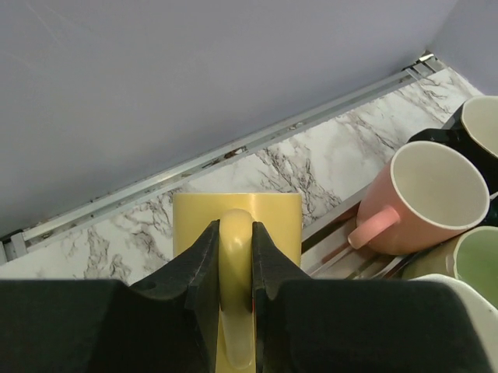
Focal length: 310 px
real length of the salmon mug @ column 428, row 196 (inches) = 4
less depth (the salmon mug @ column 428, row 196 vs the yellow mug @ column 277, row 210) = yellow mug
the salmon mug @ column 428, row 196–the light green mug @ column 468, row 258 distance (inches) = 3
